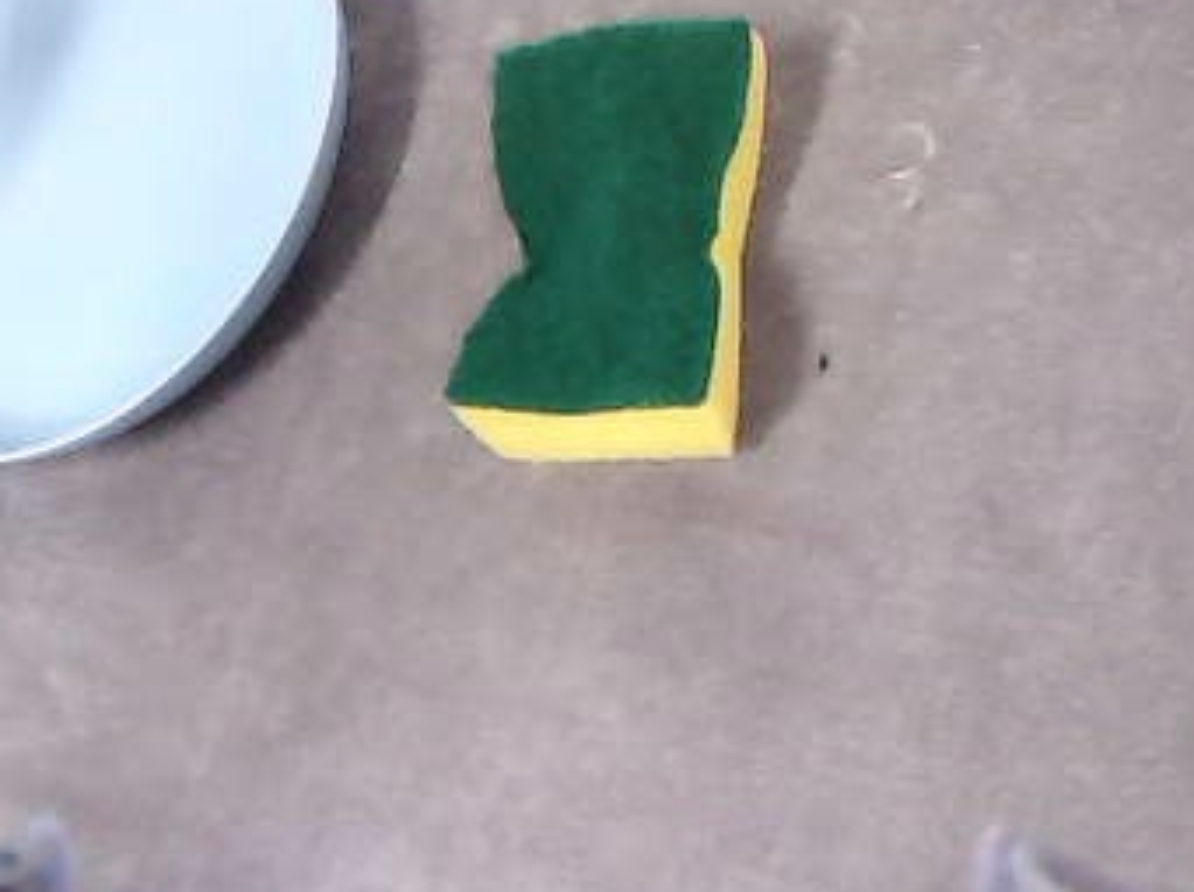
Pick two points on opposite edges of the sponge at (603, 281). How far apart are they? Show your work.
Actual span ≈ 10.3 cm
Edge pixels: (588, 460), (626, 25)
Span in the image = √((626 − 588)² + (460 − 25)²) = 437 px
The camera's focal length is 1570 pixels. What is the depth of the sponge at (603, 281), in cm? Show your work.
Depth = focal length × actual span / span in the image = 1570 × 10.3 / 437 = 37.0 cm
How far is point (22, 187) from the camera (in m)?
0.491
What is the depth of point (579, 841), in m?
0.361
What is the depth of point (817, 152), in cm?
38.2
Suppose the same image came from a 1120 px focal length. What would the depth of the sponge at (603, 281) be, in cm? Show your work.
Depth = focal length × actual span / span in the image = 1120 × 10.3 / 437 = 26.4 cm
